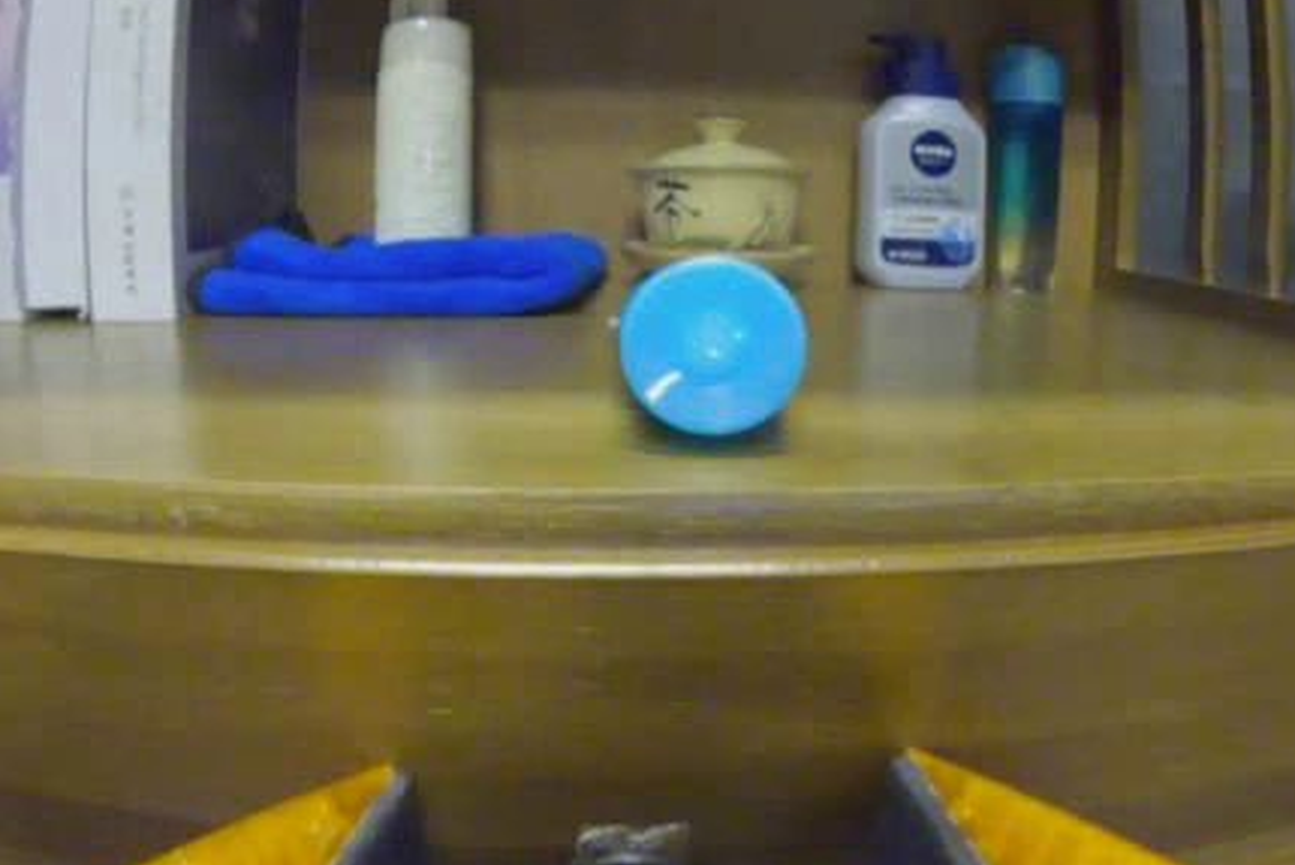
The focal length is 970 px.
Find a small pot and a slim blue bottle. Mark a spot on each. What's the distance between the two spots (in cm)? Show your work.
Small pot: pixel (721, 194), depth ~ 39.0 cm
Slim blue bottle: pixel (1028, 73), depth ~ 42.9 cm
Difference across the image ~ 18.1 cm
Depth difference = 42.9 - 39.0 = 3.9 cm
Distance = sqrt(difference across the image**2 + depth difference**2) = sqrt(18.1**2 + 3.9**2) = 18.5 cm
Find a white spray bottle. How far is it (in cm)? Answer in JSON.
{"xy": [426, 49], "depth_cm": 39.9}
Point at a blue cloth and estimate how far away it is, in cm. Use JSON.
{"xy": [480, 275], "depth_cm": 33.7}
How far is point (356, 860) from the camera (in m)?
0.107
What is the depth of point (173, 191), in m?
0.308
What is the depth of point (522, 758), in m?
0.132
